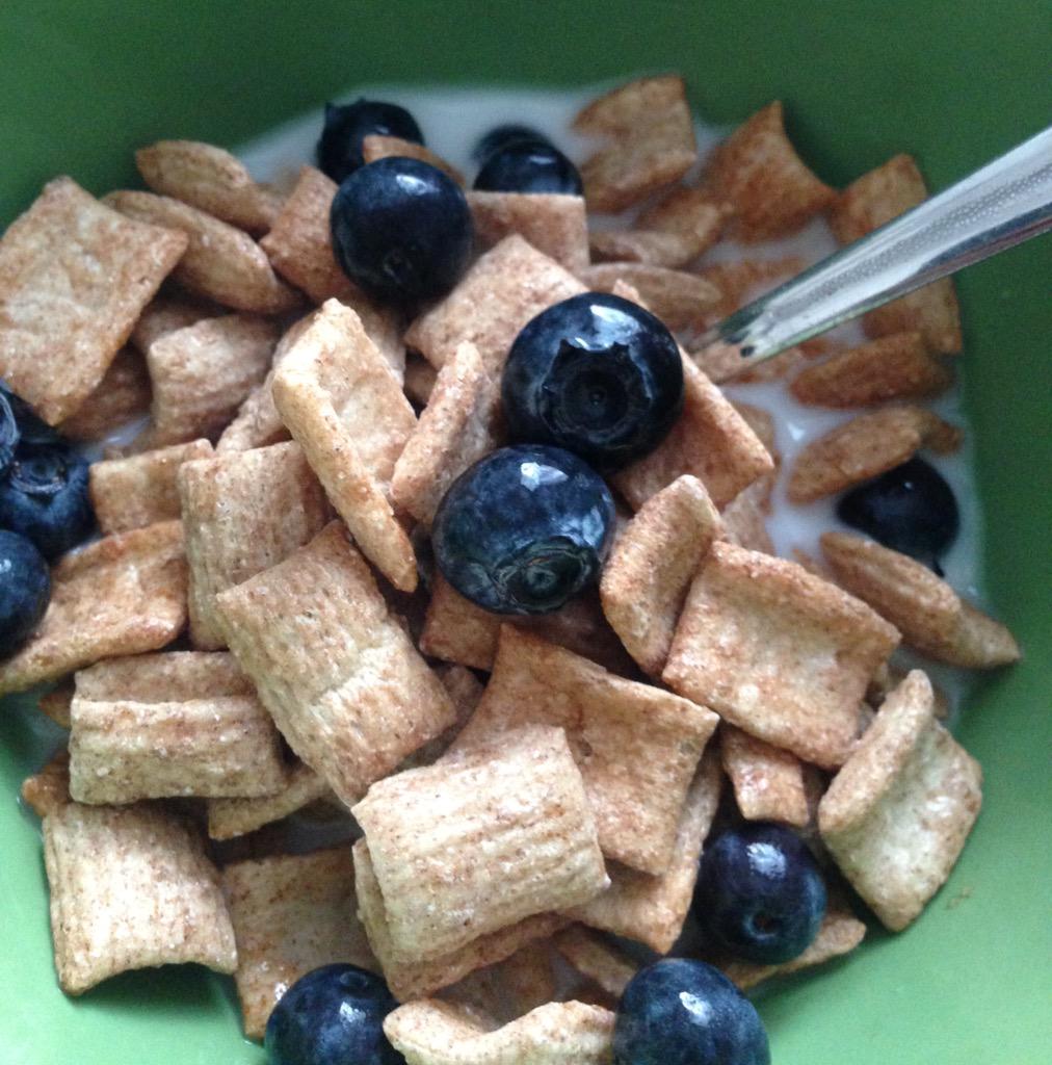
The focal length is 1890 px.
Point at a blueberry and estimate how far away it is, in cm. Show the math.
Pixel: (524, 530)
Opposite edges: (441, 569), (609, 490)
Span in the image = sqrt((609 - 441)^2 + (569 - 490)^2) = 186 px
Real span ≈ 1.6 cm
Distance from the camera = focal length * real span / span in the image = 1890 * 1.6 / 186 = 16.3 cm
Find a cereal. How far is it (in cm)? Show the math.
Pixel: (334, 665)
Opposite edges: (273, 567), (395, 764)
Span in the image = sqrt((395 - 273)^2 + (764 - 567)^2) = 232 px
Real span ≈ 2.0 cm
Distance from the camera = focal length * real span / span in the image = 1890 * 2.0 / 232 = 16.3 cm
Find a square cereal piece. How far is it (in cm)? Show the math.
Pixel: (350, 430)
Opposite edges: (316, 314), (399, 589)
Span in the image = sqrt((399 - 316)^2 + (589 - 314)^2) = 287 px
Real span ≈ 2.5 cm
Distance from the camera = focal length * real span / span in the image = 1890 * 2.5 / 287 = 16.5 cm
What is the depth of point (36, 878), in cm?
16.7
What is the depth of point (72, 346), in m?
0.18
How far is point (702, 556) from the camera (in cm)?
17.2
